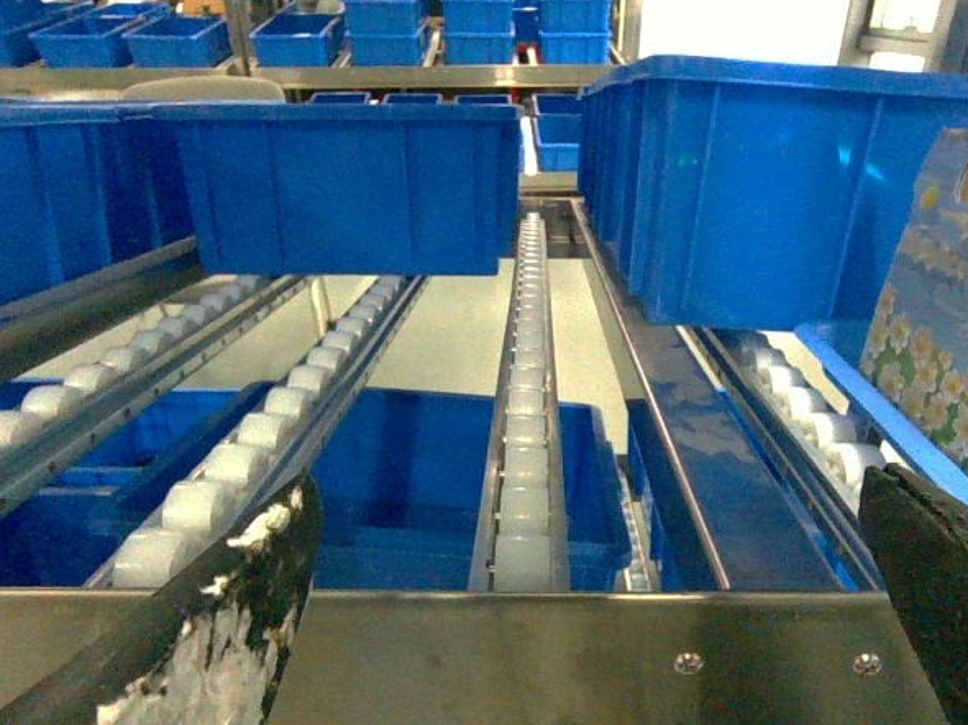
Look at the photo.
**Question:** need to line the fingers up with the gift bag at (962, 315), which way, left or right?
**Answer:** right

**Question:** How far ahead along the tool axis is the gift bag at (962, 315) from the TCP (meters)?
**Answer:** 0.186 m

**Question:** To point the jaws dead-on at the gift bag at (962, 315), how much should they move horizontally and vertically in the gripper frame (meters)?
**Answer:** right 0.181 m; down 0.070 m

